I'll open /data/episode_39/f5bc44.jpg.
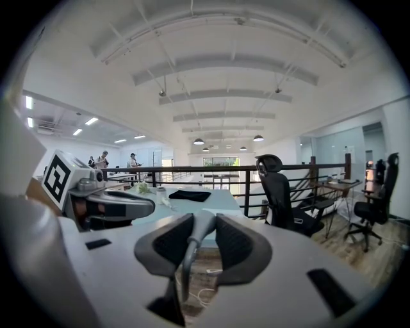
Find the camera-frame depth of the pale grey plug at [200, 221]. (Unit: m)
The camera sees the pale grey plug at [200, 221] at a depth of 0.10 meters.
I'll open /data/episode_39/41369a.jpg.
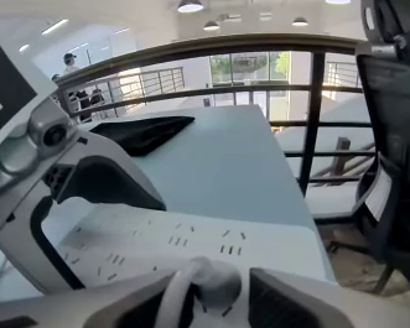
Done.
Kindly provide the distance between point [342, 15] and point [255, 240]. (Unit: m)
Straight-line distance, point [342, 15] to point [255, 240]: 6.43 meters.
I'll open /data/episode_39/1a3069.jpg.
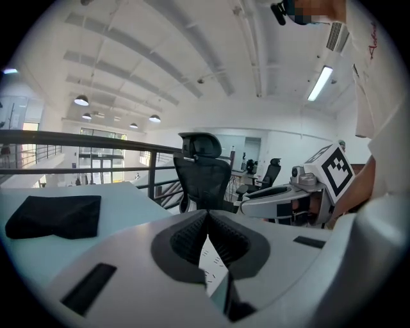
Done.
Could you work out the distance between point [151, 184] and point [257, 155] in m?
A string stretched from point [151, 184] to point [257, 155] would measure 4.72 meters.
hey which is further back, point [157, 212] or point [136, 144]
Depth comparison of point [157, 212] and point [136, 144]: the farther is point [136, 144].
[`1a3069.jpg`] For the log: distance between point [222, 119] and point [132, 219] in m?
The estimated distance from point [132, 219] to point [222, 119] is 3.99 meters.
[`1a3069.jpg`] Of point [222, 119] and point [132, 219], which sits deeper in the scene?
Of point [222, 119] and point [132, 219], the one sitting further away is point [222, 119].
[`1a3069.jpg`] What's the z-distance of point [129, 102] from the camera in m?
The estimated depth of point [129, 102] from the camera is 3.62 meters.
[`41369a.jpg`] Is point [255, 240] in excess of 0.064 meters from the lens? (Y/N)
Y
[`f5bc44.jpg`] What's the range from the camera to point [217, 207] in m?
The scene depth at point [217, 207] is 0.61 meters.
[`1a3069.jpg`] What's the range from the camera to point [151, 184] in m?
The range from the camera to point [151, 184] is 0.89 meters.
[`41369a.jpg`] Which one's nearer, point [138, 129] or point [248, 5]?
Of point [138, 129] and point [248, 5], the lower depth value goes to point [138, 129].
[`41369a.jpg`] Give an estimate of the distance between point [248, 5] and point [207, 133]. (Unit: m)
In the real scene, point [248, 5] and point [207, 133] are separated by 5.94 meters, point to point.
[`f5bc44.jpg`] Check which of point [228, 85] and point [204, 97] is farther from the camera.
Comparing point [228, 85] with point [204, 97], the object at greater depth is point [204, 97].
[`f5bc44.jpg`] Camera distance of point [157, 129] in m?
From the lens, point [157, 129] is about 3.99 meters away.
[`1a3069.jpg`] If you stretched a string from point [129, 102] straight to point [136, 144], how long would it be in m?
Point [129, 102] and point [136, 144] sit about 5.24 meters from each other.
